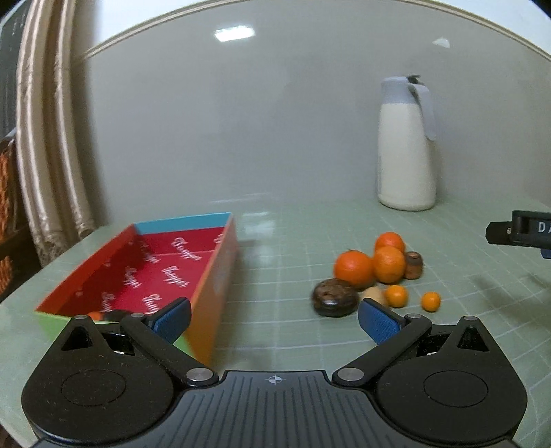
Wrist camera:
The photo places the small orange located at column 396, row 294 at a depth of 0.211 m.
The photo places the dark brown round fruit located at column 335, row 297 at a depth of 0.214 m.
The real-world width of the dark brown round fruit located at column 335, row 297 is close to 0.043 m.
